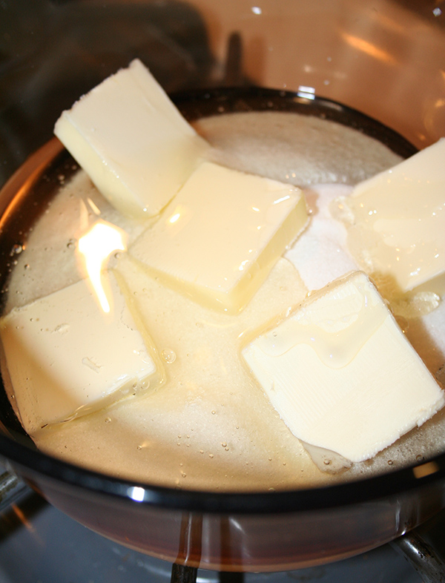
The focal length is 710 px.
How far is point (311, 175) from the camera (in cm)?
30.5
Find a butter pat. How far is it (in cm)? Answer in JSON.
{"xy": [344, 371], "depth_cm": 23.1}
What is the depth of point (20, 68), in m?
0.320
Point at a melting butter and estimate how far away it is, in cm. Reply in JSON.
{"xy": [222, 236], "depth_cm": 26.3}
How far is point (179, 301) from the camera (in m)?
0.265
